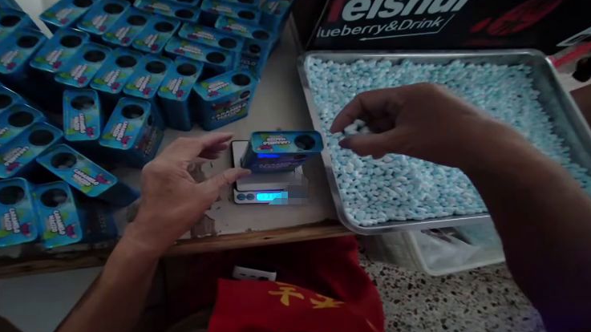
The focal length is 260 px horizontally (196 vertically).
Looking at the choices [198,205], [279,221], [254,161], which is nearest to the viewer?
[198,205]

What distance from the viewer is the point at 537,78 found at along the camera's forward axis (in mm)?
612

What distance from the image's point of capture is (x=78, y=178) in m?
0.220

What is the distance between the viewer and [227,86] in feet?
1.029

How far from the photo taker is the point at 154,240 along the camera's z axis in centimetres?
20.0

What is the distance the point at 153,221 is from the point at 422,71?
563 mm

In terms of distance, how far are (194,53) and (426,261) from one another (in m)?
1.011

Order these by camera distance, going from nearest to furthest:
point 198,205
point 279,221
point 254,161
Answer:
point 198,205, point 254,161, point 279,221

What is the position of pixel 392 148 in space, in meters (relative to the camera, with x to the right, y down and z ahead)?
(0.074, -0.017, 0.226)

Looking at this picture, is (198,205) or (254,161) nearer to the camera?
(198,205)

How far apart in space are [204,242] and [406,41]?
531 millimetres

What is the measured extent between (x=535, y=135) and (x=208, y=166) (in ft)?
1.966

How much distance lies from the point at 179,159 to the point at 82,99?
0.181 m

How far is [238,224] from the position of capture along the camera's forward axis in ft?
1.110

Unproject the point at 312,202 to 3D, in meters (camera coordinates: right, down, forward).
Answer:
(0.022, 0.072, 0.381)

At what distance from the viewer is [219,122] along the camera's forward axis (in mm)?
370

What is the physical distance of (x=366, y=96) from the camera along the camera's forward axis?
24.2cm

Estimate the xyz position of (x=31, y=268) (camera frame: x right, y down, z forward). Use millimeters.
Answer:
(-302, 155, 231)

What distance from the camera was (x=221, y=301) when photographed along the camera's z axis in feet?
0.774

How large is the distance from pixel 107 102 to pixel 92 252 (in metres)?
0.241

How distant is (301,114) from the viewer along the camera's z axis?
1.487 feet

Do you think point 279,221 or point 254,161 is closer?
point 254,161
